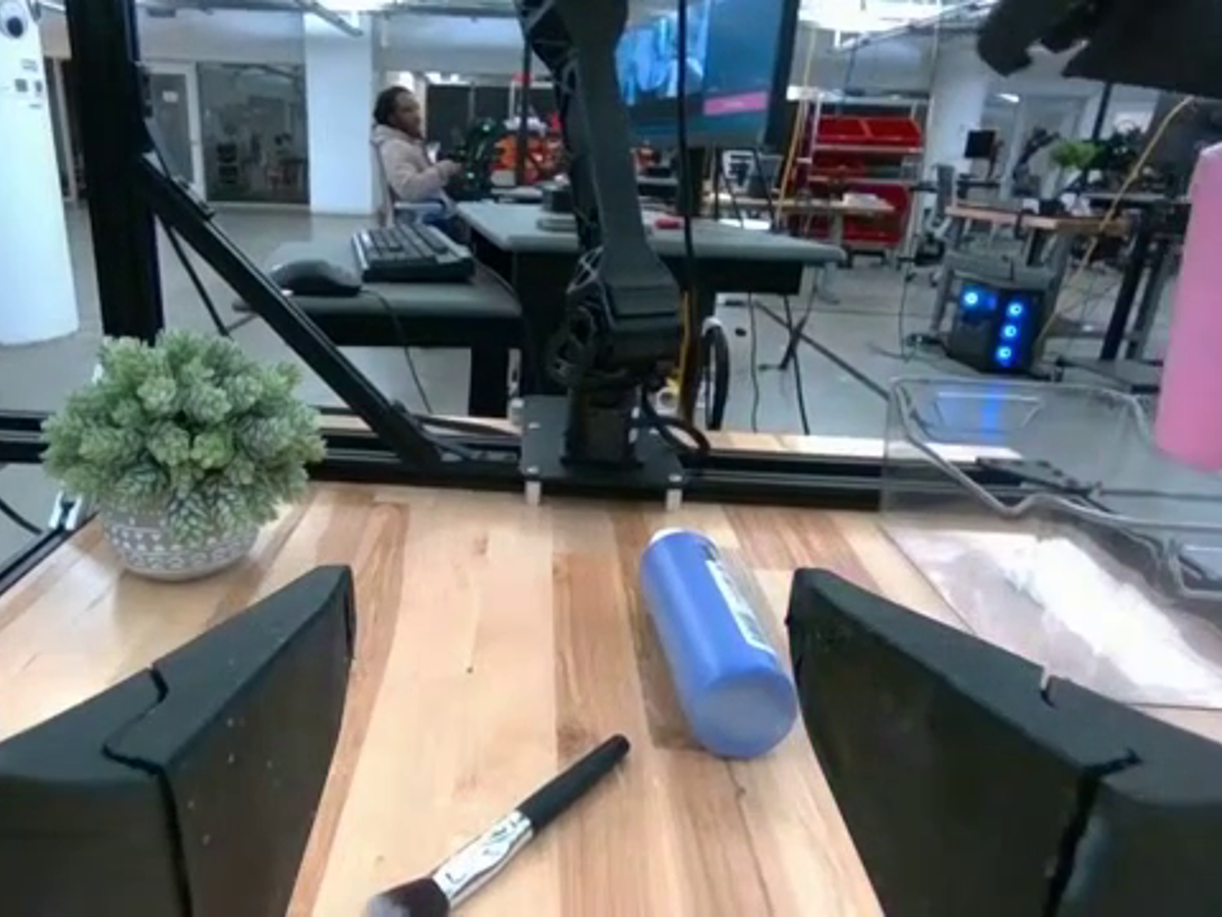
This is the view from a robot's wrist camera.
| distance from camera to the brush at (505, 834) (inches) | 12 |
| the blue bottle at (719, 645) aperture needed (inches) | 2 |
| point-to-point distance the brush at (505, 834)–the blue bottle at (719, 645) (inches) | 5 |
